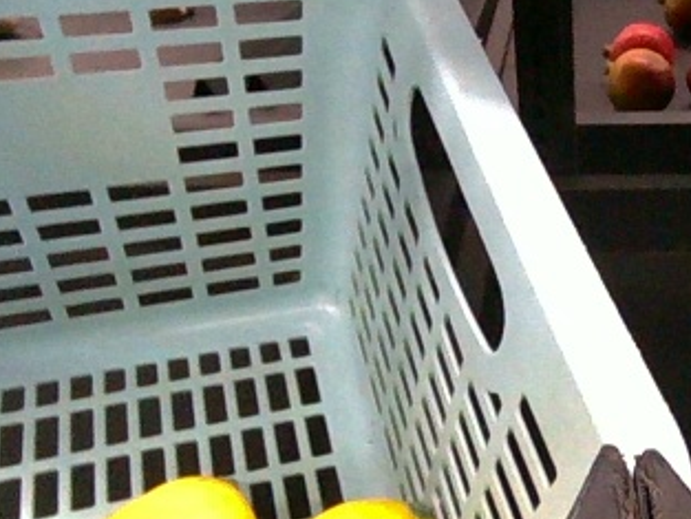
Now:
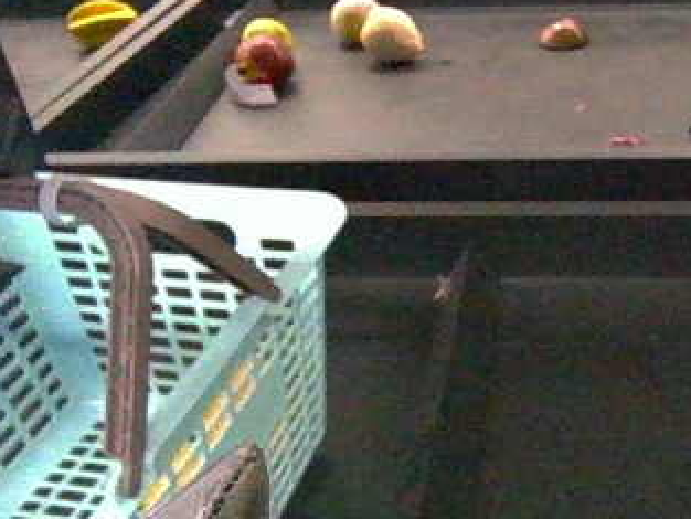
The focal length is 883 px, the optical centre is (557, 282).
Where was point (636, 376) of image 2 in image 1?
hidden
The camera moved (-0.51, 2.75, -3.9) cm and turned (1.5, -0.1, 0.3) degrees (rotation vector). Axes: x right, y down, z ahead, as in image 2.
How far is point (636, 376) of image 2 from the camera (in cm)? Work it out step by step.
In image 1: hidden, so can't triangulate
Depth ≈ 73.1 cm
